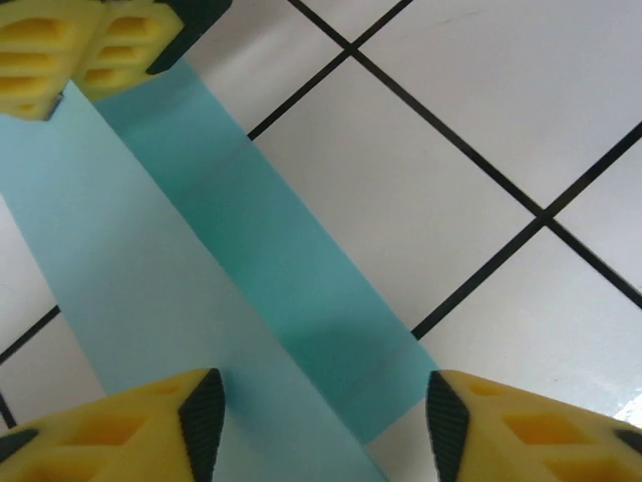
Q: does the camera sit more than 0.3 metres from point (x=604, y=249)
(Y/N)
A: N
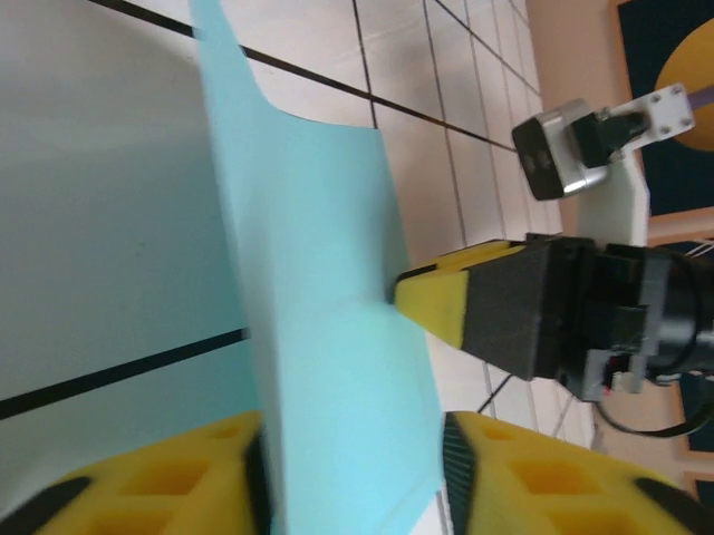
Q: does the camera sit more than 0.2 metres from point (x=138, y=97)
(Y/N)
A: N
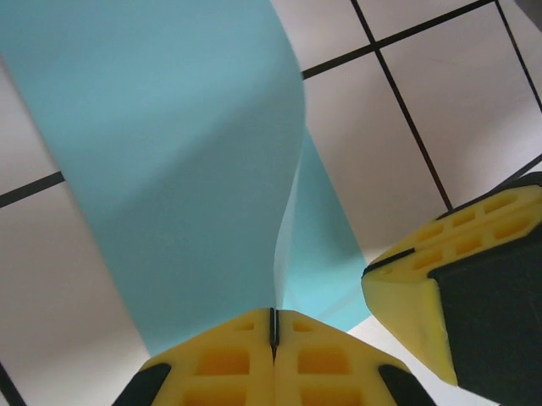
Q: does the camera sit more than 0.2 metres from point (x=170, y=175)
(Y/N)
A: N
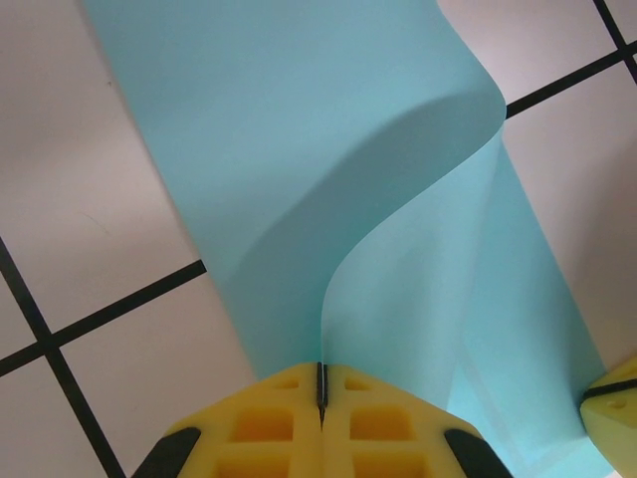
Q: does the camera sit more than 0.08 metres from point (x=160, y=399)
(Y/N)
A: Y
